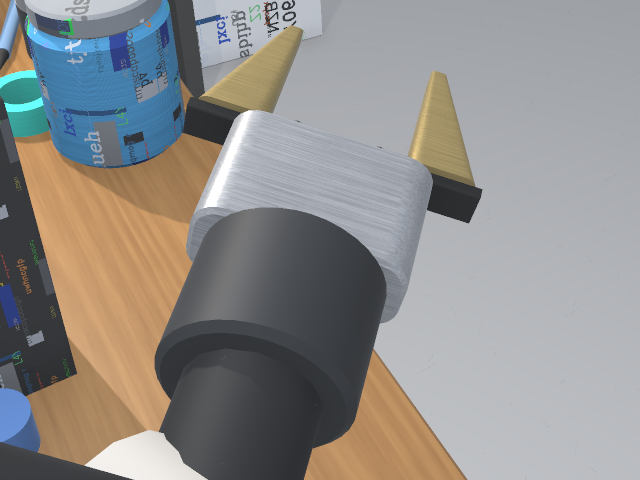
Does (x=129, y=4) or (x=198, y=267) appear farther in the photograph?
(x=129, y=4)

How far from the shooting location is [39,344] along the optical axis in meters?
0.538

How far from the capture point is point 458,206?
0.464 metres

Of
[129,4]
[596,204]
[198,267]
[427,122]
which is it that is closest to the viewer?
[198,267]

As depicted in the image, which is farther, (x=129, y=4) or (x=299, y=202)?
(x=129, y=4)

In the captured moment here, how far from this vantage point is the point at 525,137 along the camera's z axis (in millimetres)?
2138

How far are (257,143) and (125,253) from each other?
21.9 centimetres

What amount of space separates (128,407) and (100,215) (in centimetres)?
15.3

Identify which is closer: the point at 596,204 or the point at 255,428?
the point at 255,428

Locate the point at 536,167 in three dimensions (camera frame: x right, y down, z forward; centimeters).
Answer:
(39.1, -13.1, 206.6)

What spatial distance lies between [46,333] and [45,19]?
194 millimetres

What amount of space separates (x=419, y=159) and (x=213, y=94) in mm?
87

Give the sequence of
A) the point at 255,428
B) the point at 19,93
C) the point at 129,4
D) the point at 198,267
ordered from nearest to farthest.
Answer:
1. the point at 255,428
2. the point at 198,267
3. the point at 129,4
4. the point at 19,93

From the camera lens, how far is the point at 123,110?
66.4 cm

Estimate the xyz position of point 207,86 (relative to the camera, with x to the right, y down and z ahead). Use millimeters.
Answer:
(-229, -313, 2329)

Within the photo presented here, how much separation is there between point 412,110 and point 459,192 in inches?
70.37

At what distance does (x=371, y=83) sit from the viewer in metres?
2.308

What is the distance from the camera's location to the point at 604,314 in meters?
1.769

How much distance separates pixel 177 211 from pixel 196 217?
246 mm

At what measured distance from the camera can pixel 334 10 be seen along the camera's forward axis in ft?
8.352

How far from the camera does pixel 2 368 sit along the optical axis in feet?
1.753

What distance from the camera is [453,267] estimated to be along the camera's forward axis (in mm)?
1869

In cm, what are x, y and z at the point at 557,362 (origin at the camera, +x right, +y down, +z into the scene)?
(35.3, 18.2, 169.6)
